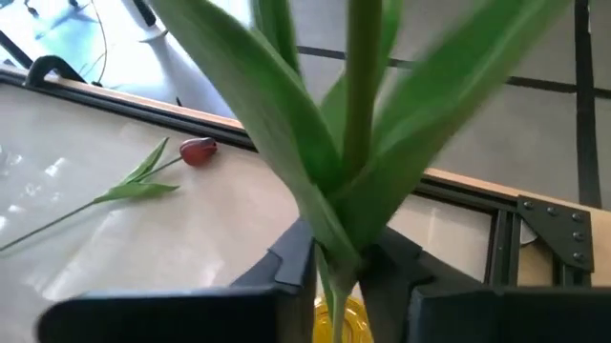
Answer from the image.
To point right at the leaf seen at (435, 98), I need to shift 0.020 m right and 0.046 m up.
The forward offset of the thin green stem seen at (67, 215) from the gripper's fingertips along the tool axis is 0.243 m.
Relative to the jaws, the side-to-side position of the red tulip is 0.154 m left.
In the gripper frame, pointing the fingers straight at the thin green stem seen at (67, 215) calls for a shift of 0.319 m left and 0.132 m down.
